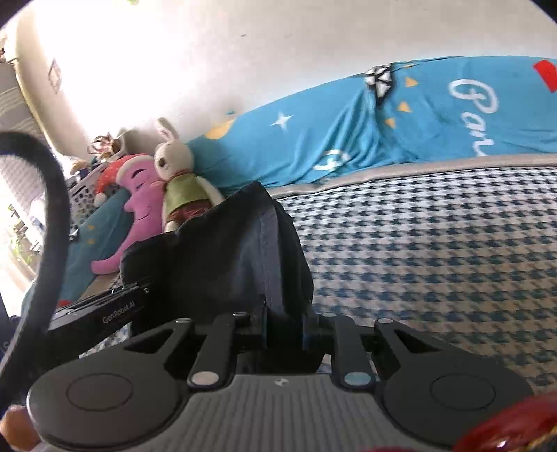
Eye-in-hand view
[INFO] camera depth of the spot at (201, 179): 56 centimetres.
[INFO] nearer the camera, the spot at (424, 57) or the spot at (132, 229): The spot at (424, 57).
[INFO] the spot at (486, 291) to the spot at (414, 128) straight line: 28 centimetres.
